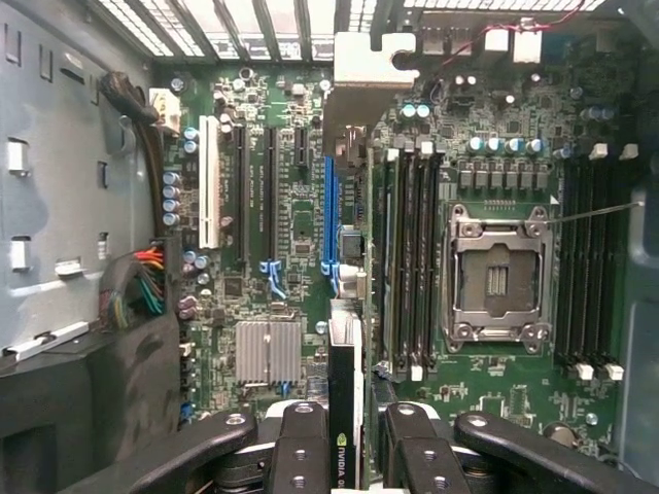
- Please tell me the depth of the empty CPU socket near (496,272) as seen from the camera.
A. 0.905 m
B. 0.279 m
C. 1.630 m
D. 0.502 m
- B. 0.279 m
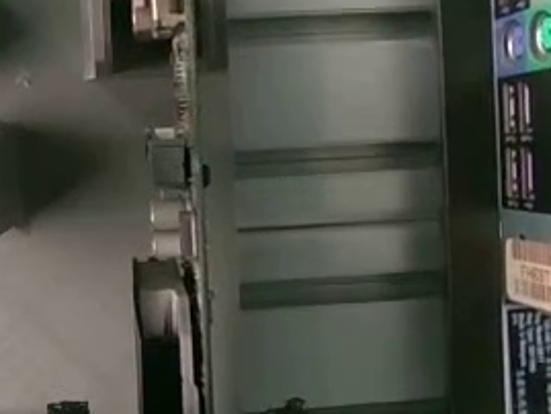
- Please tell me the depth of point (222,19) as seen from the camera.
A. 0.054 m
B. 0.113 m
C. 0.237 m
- C. 0.237 m
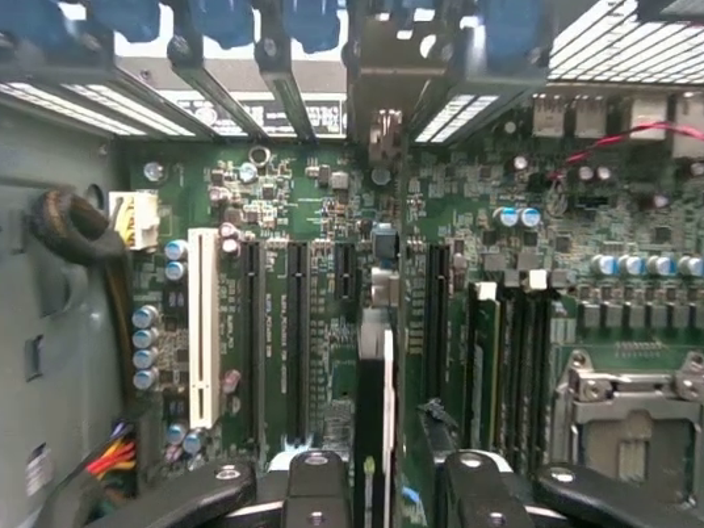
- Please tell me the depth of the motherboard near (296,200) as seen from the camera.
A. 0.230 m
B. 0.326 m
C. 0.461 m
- A. 0.230 m
